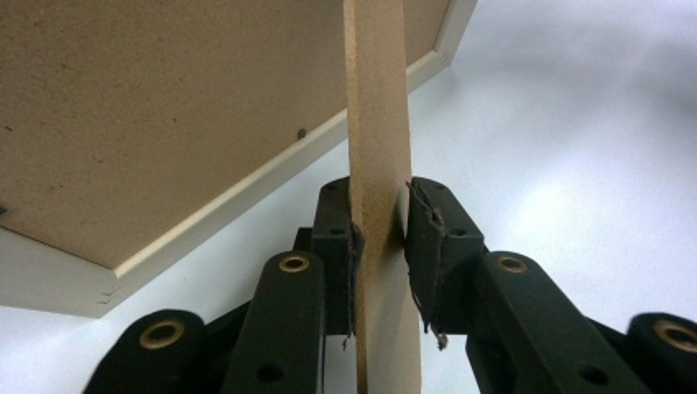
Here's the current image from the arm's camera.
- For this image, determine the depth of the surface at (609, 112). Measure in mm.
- about 225mm
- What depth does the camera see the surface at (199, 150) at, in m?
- about 0.146m
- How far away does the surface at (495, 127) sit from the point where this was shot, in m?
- about 0.220m
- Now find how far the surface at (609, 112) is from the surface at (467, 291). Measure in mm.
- about 217mm
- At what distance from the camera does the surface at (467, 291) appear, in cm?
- about 7.7cm
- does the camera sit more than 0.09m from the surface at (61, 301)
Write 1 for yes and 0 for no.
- 1
